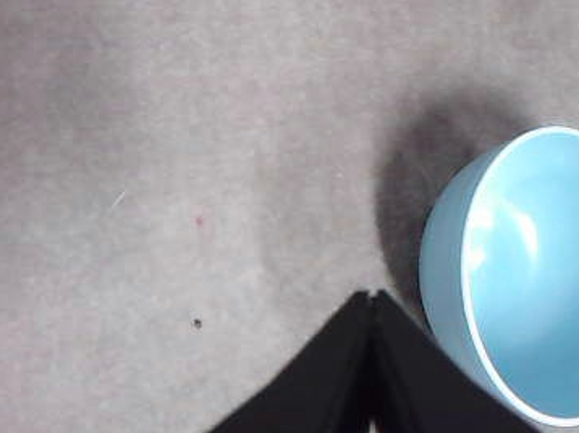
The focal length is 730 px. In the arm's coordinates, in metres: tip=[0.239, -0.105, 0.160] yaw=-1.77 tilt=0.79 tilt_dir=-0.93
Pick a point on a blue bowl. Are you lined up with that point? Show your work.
Blue bowl: at (539, 262)
Going straight down, the gripper lands at: (118, 331)
Offset right in the image: about 0.196 m
Offset up in the image: about 0.029 m
Image right, in the arm's axes = (cos(yaw), sin(yaw)) = (cos(-1.77), sin(-1.77)) = (-0.198, -0.980)
Image up, in the arm's axes = (-sin(yaw), cos(yaw)) = (0.980, -0.198)
Move = offset right * image right + offset up * image up = 0.196 * (-0.198, -0.980) + 0.029 * (0.980, -0.198) = (-0.010, -0.198) m
Target = tip + move = (0.239, -0.105) + (-0.010, -0.198) = (0.229, -0.303) m
Length of the move = sqrt((-0.010)^2 + (-0.198)^2) = 0.198 m
Lined up (within 0.02 m)? 0.198 >= 0.02, so no
